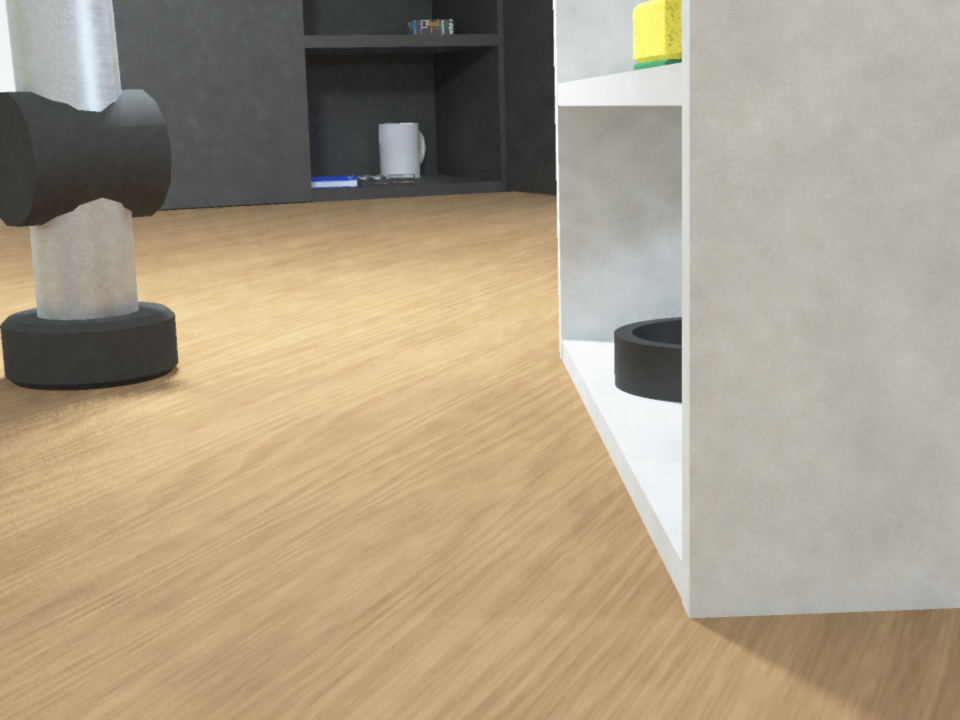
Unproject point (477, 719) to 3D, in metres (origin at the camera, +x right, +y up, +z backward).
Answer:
(-0.001, -0.084, -0.320)

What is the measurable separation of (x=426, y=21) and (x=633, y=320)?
60.70 inches

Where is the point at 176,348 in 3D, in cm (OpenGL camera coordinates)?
(-16.8, 0.6, -75.8)

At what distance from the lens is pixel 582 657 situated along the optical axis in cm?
35.4

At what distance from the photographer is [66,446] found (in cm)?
59.5

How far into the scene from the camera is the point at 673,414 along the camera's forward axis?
57.3cm

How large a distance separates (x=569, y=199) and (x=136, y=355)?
0.25 metres

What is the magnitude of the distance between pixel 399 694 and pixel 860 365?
5.87 inches

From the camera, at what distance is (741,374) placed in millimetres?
366

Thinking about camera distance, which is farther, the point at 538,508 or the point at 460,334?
the point at 460,334

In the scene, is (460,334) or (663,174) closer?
(663,174)

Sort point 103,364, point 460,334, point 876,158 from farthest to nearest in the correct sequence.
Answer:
1. point 460,334
2. point 103,364
3. point 876,158

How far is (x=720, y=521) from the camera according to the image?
37.3 cm

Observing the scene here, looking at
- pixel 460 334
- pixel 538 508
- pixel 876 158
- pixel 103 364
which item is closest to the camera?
pixel 876 158

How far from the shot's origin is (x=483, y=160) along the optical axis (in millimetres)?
2266

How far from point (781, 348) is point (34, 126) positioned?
456 mm

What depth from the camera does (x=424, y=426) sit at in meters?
0.61

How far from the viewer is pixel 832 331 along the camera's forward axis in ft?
1.20

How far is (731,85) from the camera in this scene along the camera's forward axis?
352mm

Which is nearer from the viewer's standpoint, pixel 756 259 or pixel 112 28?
pixel 756 259

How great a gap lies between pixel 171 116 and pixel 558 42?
1355 millimetres

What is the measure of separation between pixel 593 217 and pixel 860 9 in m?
0.40

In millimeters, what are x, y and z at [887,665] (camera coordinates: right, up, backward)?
(102, -77, -343)
